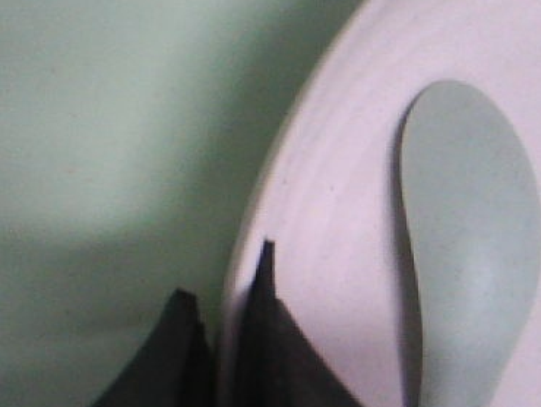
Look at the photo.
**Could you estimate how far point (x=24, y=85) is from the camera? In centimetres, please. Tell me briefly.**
13.2cm or so.

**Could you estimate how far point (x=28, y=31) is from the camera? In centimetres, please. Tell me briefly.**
13.3cm or so.

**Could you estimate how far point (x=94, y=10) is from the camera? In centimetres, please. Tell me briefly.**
14.1cm or so.

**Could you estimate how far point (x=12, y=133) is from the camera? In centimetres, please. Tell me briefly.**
13.0cm or so.

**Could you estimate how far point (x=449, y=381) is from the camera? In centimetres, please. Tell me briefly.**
17.4cm or so.

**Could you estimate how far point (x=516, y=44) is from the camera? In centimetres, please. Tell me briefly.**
18.5cm or so.

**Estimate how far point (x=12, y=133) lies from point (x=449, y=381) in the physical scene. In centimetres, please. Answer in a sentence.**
That's roughly 11.4cm.

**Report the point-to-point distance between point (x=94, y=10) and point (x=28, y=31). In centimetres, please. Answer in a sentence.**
I'd say 1.4cm.

